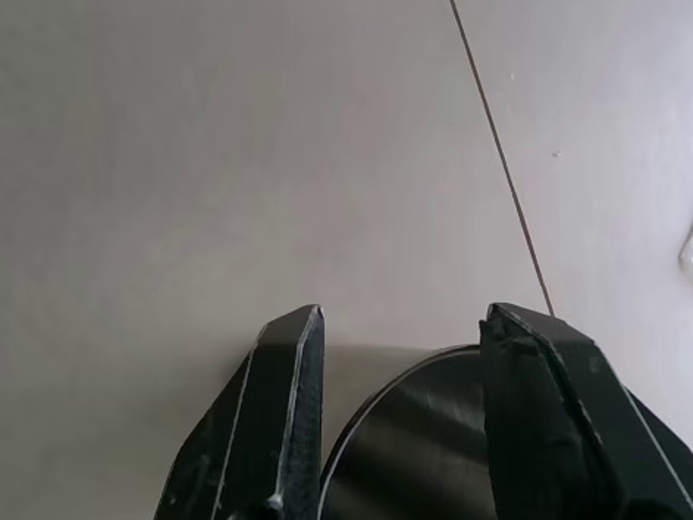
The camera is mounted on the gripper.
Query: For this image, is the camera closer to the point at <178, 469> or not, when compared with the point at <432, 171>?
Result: Yep.
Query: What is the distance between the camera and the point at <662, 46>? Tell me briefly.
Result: Roughly 0.273 meters from the viewpoint.
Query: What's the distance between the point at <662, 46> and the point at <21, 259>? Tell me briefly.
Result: I get 0.284 meters.
